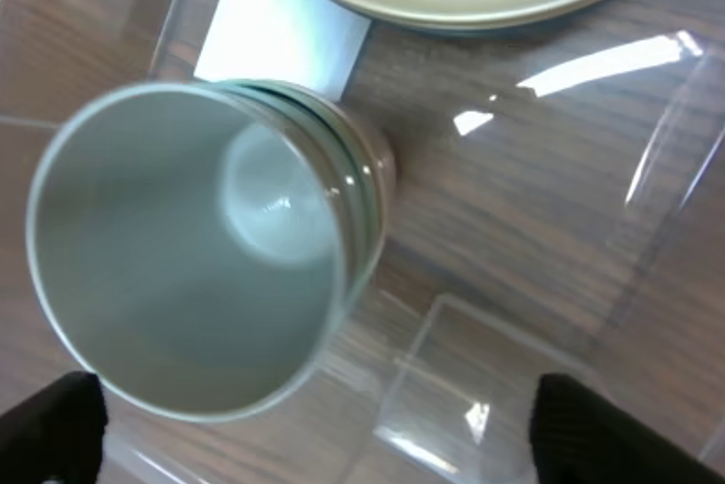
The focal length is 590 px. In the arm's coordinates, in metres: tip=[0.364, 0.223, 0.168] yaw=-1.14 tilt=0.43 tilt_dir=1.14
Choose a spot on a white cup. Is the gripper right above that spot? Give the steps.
White cup: at (145, 232)
Spot straight below the gripper: (422, 230)
Offset right in the picture: about -0.069 m
Offset up in the picture: about 0.014 m
Picture right, in the arm's axes = (cos(yaw), sin(yaw)) = (cos(-1.14), sin(-1.14)) = (0.418, -0.909)
Picture up, in the arm's axes = (-sin(yaw), cos(yaw)) = (0.909, 0.418)
Move = offset right * picture right + offset up * picture up = -0.069 * (0.418, -0.909) + 0.014 * (0.909, 0.418) = (-0.016, 0.069) m
New position = tip + move = (0.364, 0.223) + (-0.016, 0.069) = (0.348, 0.292) m
Distance to move = sqrt((-0.016)^2 + 0.069^2) = 0.071 m
Lined up (within 0.02 m)? 0.071 >= 0.02, so no
